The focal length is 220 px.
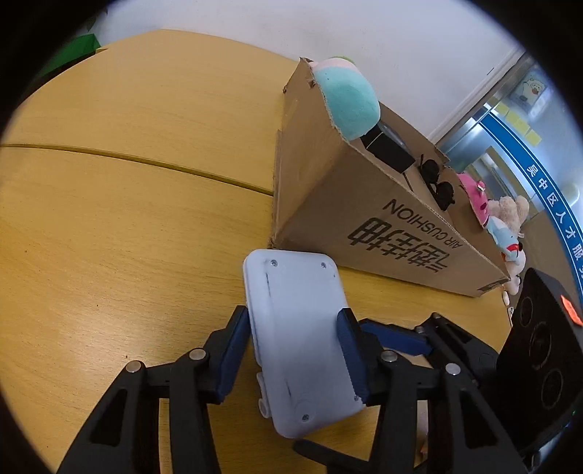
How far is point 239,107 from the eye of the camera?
0.230 meters

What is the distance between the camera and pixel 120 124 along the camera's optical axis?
0.138 metres

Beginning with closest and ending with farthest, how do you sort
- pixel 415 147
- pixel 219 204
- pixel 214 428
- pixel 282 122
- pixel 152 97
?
pixel 214 428, pixel 219 204, pixel 152 97, pixel 282 122, pixel 415 147

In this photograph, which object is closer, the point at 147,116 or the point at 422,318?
the point at 147,116

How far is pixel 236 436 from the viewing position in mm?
87

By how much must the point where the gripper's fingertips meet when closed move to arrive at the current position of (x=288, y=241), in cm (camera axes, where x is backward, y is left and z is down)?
(-1.0, 0.2, -4.2)

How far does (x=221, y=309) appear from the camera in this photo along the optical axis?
0.120 meters

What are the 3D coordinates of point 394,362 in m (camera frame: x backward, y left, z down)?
(-0.070, -0.038, 0.041)

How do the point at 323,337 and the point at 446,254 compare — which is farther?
the point at 446,254

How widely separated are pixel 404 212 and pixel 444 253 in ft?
0.263

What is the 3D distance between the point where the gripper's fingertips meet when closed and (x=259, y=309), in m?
0.030

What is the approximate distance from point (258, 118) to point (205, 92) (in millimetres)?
86

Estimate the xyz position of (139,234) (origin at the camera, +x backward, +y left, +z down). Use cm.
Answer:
(-11.4, 9.4, -1.2)

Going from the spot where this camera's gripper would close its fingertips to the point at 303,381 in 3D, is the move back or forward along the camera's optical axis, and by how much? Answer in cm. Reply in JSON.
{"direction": "back", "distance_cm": 3.6}

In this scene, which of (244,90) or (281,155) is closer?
(281,155)

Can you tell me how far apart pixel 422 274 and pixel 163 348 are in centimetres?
21.6

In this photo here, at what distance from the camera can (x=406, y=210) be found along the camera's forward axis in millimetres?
111

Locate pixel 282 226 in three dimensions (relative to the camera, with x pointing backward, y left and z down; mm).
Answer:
(-135, 6, -16)

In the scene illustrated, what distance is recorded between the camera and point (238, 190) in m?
0.166

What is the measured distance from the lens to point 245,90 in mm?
264

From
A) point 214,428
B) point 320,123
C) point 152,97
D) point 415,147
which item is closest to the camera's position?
point 214,428

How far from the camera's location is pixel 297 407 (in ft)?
0.287

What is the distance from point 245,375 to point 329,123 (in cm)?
14.2

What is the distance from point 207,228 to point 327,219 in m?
0.077

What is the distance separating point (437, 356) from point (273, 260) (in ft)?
0.441

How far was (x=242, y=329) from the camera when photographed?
99 millimetres

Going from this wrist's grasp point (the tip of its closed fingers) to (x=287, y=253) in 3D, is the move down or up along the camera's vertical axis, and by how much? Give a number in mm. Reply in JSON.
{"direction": "up", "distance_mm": 34}
